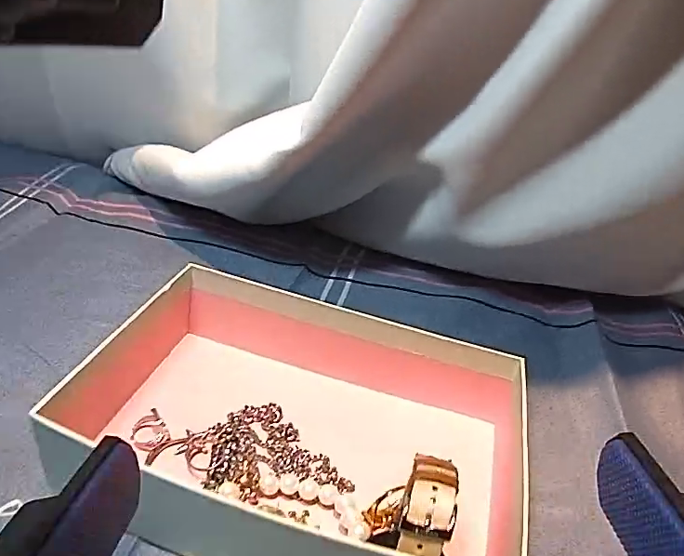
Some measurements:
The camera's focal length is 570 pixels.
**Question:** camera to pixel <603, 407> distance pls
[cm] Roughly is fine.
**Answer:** roughly 33 cm

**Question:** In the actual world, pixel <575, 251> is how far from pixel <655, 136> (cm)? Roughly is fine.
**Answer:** roughly 11 cm

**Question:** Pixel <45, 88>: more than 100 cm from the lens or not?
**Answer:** nope

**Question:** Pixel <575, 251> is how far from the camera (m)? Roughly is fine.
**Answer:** roughly 0.40 m

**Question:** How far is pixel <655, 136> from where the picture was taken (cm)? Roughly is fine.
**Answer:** roughly 33 cm

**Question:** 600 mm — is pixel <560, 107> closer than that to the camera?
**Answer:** yep

